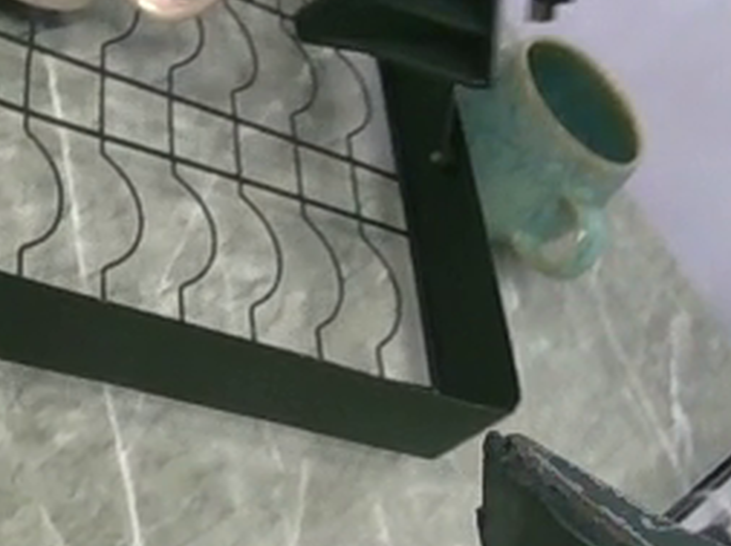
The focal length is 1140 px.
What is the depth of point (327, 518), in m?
0.487
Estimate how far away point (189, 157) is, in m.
0.545
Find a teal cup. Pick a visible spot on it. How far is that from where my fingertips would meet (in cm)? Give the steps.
Where the fingertips would meet: at (158, 454), depth ≈ 14.9 cm
Teal cup: at (556, 154), depth ≈ 58.4 cm
Ahead = object depth − fingertip depth = 58.4 − 14.9 = 43.5 cm
Right of the fingertips ≈ 18.8 cm
Down from the fingertips ≈ -10.3 cm
Total distance = √(ahead² + right² + down²) = √(43.5² + 18.8² + (-10.3)²) = 48.5 cm
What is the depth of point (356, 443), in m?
0.496
